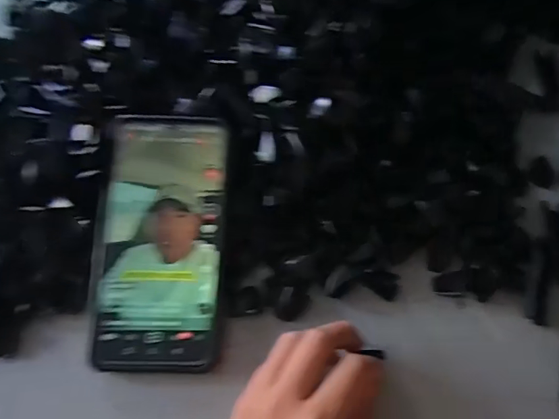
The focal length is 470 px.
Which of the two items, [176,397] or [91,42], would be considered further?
[91,42]

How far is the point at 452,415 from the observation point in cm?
29.0

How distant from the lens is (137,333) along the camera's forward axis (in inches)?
12.63

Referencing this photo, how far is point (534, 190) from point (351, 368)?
0.206 m

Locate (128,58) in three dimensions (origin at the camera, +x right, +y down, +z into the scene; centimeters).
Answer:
(-10.6, -10.9, 37.6)

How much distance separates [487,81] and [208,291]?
274 mm

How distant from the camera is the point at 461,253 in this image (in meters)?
0.321

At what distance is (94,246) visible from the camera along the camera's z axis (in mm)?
334

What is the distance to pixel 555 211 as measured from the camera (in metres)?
0.329

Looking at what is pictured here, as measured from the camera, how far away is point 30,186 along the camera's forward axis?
35.8cm

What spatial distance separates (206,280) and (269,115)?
122 millimetres

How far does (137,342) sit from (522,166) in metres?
0.303

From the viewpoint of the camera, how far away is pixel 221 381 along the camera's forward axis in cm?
30.6

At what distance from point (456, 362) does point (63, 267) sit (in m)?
0.268

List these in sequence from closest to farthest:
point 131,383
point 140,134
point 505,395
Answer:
point 505,395 → point 131,383 → point 140,134

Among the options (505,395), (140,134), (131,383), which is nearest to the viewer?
(505,395)

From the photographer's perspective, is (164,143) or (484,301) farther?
(164,143)

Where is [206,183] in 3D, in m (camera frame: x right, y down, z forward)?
(-0.046, -0.017, 0.336)

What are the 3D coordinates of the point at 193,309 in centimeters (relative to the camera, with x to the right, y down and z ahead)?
(-5.3, 6.5, 31.6)

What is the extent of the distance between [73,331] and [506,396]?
28.6 cm

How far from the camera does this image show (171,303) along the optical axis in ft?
1.045

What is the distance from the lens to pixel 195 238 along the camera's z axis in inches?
12.89

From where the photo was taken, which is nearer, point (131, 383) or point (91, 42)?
point (131, 383)
